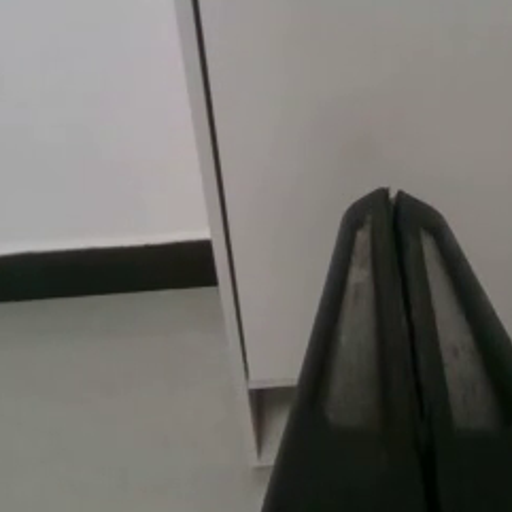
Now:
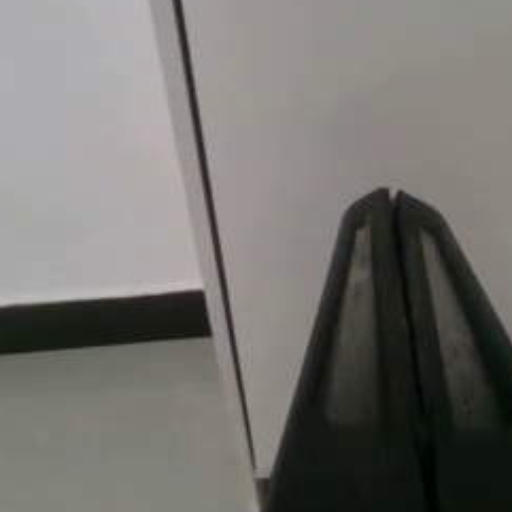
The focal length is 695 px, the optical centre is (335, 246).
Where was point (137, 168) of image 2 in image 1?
[143, 121]
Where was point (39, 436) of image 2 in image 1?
[52, 370]
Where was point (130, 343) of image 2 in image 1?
[135, 290]
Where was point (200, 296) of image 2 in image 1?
[200, 245]
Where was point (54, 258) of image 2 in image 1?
[66, 206]
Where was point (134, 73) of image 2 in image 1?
[142, 31]
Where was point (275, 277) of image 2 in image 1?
[268, 181]
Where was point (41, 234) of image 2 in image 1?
[55, 184]
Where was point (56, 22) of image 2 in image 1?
out of view
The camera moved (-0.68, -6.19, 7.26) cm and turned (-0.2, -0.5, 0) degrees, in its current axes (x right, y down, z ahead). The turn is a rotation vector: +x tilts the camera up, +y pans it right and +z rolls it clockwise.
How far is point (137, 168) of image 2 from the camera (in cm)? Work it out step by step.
Match in image 1: (143, 121)
Lens distortion: small
Without the rotation = (143, 121) rotated by (0.2, 0.5, 0) degrees = (149, 119)
Parallax in y = 119 - 168 = -49 px
Pixels from centre = 119 - 246 = -127 px
Depth = (focal length × move down - pixels from centre × move ahead) / parallax = (695 × (-6.19) - (-127) × 7.26) / (-49) = (-4302.05 - (-922.02)) / (-49) = -3380.03 / (-49) = 69.0 cm
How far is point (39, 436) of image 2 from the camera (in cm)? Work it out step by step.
Match in image 1: (52, 370)
Lens distortion: small
Without the rotation = (52, 370) rotated by (0.2, 0.5, 0) degrees = (59, 367)
Parallax in y = 367 - 436 = -69 px
Pixels from centre = 367 - 246 = 121 px
Depth = (focal length × move down - pixels from centre × move ahead) / parallax = (695 × (-6.19) - 121 × 7.26) / (-69) = (-4302.05 - 878.46) / (-69) = -5180.51 / (-69) = 75.1 cm
